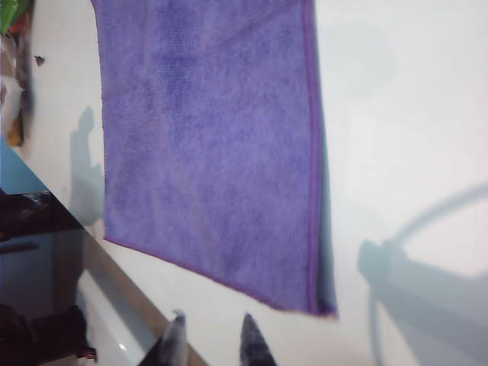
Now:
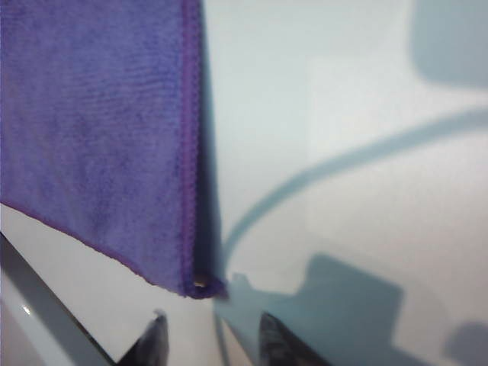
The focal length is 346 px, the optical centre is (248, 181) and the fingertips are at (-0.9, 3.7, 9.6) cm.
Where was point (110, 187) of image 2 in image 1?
[245, 235]
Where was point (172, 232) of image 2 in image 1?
[300, 265]
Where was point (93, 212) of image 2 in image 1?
[229, 254]
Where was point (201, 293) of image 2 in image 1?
[319, 313]
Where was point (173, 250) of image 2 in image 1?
[300, 279]
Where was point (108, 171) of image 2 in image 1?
[245, 224]
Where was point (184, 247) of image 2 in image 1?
[309, 276]
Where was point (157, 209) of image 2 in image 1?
[287, 249]
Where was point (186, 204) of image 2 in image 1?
[311, 245]
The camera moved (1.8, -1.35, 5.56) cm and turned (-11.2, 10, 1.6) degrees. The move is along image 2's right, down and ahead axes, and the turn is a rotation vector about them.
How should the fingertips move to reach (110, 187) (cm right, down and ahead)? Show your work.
Match in image 1: (245, 235)
Lens distortion: small
Without the rotation = (245, 235) rotated by (11.2, -10, -1.6) degrees = (185, 168)
Disparity in x = 185 - 110 = 75 px
Pixels from centre = 185 - 248 = -63 px
Depth = (focal length * move right - pixels from centre * move ahead) / disparity = (346 * 1.8 - (-63) * 5.56) / 75 = (622.8 - (-350.28)) / 75 = 973.08 / 75 = 13.0 cm
Right of the camera = (x - centre x) * depth / focal length = (110 - 248) * 13.0 / 346 = -5.2 cm
Down from the camera = (y - centre y) * depth / focal length = (187 - 181) * 13.0 / 346 = 0.2 cm
Offset = (right, down, depth) - fingertips = (-5.2, 0.2, 13.0) - (-0.9, 3.7, 9.6) = (-4.3, -3.5, 3.4) cm
Would closing now pinch that exact spot? no
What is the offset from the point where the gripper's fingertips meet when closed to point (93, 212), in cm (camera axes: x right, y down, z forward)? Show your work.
Match in image 1: (229, 254)
Lens distortion: small
Without the rotation = (229, 254) rotated by (11.2, -10, -1.6) degrees = (169, 187)
Disparity in x = 169 - 93 = 76 px
Pixels from centre = 169 - 248 = -79 px
Depth = (focal length * move right - pixels from centre * move ahead) / disparity = (346 * 1.8 - (-79) * 5.56) / 76 = (622.8 - (-439.24)) / 76 = 1062.04 / 76 = 14.0 cm
Right of the camera = (x - centre x) * depth / focal length = (93 - 248) * 14.0 / 346 = -6.3 cm
Down from the camera = (y - centre y) * depth / focal length = (212 - 181) * 14.0 / 346 = 1.3 cm
Offset = (right, down, depth) - fingertips = (-6.3, 1.3, 14.0) - (-0.9, 3.7, 9.6) = (-5.4, -2.4, 4.4) cm
Would closing now pinch that exact spot? no
